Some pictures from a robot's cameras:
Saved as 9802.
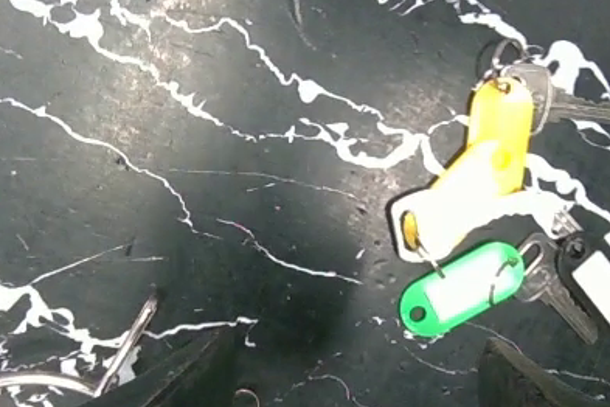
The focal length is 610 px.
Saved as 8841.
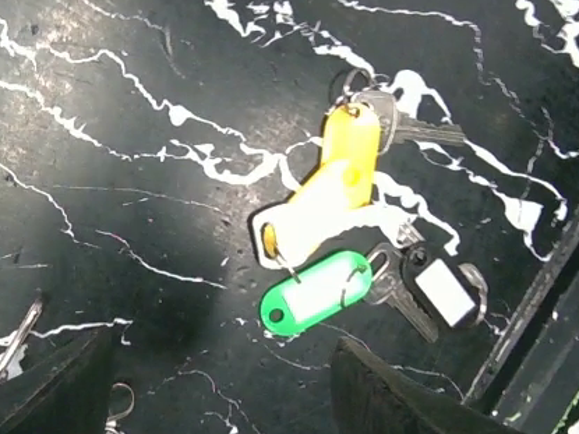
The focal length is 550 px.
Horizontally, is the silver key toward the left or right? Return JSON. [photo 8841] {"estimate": "right"}
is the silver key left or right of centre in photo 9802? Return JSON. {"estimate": "right"}
